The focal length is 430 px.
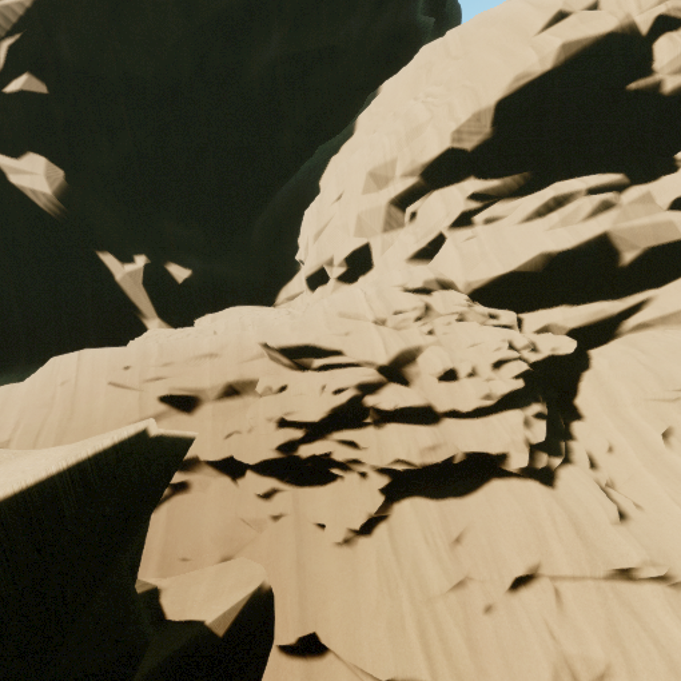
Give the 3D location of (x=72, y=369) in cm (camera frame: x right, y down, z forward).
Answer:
(-852, 93, 1329)

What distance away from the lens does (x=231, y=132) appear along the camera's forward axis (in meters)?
25.2

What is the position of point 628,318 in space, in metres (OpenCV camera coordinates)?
(8.49, -0.62, 12.96)

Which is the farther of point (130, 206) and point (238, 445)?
point (130, 206)

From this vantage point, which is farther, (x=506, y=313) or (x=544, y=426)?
(x=506, y=313)

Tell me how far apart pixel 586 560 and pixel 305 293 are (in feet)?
49.3

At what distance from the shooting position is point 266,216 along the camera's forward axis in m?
23.6

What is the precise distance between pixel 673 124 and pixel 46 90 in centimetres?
2544

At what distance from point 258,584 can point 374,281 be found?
10947mm

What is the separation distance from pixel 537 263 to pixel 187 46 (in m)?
21.9

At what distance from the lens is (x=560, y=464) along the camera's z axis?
9.56 meters

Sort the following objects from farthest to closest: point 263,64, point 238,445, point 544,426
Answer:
1. point 263,64
2. point 238,445
3. point 544,426

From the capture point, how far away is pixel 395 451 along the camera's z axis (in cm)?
915

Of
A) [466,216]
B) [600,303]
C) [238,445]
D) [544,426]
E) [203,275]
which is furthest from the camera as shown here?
[203,275]

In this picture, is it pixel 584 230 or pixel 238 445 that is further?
pixel 584 230

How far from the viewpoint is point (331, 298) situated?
13.4 metres

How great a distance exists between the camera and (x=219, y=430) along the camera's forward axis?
1148 centimetres

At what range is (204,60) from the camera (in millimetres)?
23434

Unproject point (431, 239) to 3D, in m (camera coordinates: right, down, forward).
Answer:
(3.08, -3.38, 14.76)

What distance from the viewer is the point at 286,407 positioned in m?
10.1

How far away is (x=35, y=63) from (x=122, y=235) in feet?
28.5

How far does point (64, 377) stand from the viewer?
13131 mm

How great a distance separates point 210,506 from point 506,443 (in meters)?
7.22
